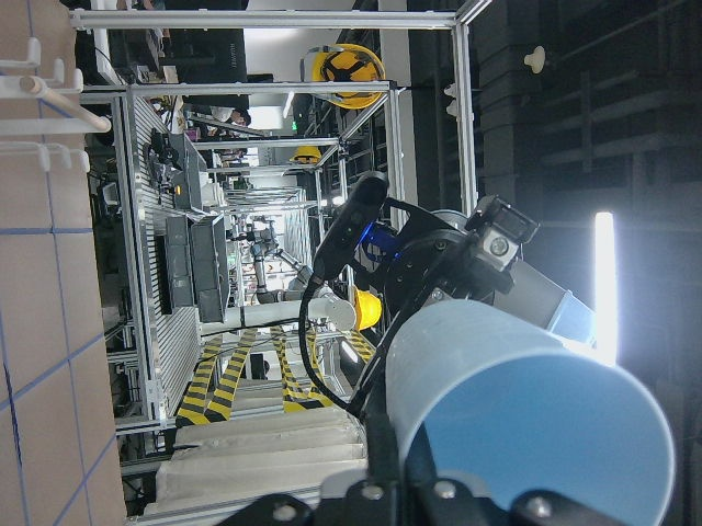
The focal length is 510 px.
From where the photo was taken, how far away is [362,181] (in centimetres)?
33.4

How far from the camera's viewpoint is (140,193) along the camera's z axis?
171.2cm

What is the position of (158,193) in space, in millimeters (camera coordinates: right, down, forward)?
(-749, -275, 1950)

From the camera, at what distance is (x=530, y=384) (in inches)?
7.22

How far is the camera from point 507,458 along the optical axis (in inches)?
7.45

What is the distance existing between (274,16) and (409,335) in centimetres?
118.5

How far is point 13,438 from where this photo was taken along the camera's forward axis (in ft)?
2.352

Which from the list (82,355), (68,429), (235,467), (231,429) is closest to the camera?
(68,429)

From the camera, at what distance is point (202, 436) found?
2773 millimetres

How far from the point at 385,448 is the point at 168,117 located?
2.457 meters

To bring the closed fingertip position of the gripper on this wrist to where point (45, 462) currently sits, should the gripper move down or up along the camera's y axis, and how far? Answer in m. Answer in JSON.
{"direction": "down", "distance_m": 0.262}

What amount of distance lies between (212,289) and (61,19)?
3.486 ft

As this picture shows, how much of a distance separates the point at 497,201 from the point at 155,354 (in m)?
1.649

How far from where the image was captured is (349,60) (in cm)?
183.7

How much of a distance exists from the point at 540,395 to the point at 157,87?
1863 millimetres

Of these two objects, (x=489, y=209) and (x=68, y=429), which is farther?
(x=68, y=429)

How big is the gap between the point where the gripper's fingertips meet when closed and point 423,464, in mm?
34

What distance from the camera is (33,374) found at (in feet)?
2.638

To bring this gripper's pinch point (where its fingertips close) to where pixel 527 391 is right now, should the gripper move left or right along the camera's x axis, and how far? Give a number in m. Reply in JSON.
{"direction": "right", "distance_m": 0.051}

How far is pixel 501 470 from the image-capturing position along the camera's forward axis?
7.43 inches

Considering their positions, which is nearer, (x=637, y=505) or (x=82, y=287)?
(x=637, y=505)

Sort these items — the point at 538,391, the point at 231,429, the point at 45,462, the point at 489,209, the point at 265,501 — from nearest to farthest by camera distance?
the point at 265,501 < the point at 538,391 < the point at 489,209 < the point at 45,462 < the point at 231,429

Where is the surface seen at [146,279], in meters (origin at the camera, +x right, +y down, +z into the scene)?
(-0.692, 0.050, 1.696)

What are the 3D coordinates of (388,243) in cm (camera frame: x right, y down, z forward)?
(2.3, -1.4, 34.1)

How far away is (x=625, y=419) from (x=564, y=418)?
0.080ft

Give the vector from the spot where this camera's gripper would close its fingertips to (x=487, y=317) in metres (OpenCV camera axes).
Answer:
(0.032, -0.040, 0.007)

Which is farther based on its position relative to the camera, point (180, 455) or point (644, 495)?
point (180, 455)
